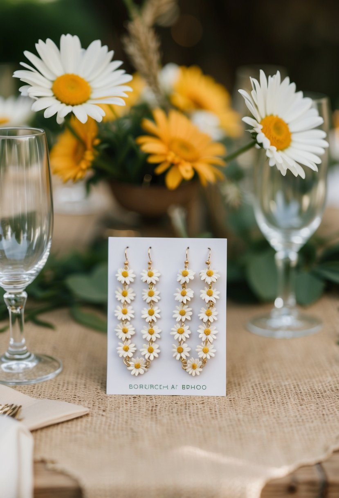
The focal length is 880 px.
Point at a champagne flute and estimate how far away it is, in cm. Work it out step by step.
Location: (288, 232)
Edges: (279, 336), (313, 101)
Size in pixels = √((313 - 279)² + (336 - 101)²) = 237 px
Physical size ≈ 19.8 cm
Distance = focal length × physical size / size in pixels = 880 × 19.8 / 237 = 73.5 cm
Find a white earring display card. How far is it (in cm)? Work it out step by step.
Location: (166, 316)
Edges: (166, 394), (168, 238)
Size in pixels = √((168 - 166)² + (394 - 238)²) = 156 px
Physical size ≈ 11.1 cm
Distance = focal length × physical size / size in pixels = 880 × 11.1 / 156 = 62.6 cm
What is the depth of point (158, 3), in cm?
84.8
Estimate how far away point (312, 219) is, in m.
0.736
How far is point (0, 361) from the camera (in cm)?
67.3
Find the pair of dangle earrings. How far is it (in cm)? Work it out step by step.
Location: (203, 315)
Edges: (192, 376), (208, 247)
Size in pixels = √((208 - 192)² + (376 - 247)²) = 130 px
Physical size ≈ 9.2 cm
Distance = focal length × physical size / size in pixels = 880 × 9.2 / 130 = 62.3 cm
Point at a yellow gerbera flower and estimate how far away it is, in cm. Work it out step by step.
Location: (180, 149)
Edges: (142, 122), (222, 177)
Size in pixels = √((222 - 142)² + (177 - 122)²) = 97 px
Physical size ≈ 8.2 cm
Distance = focal length × physical size / size in pixels = 880 × 8.2 / 97 = 74.4 cm
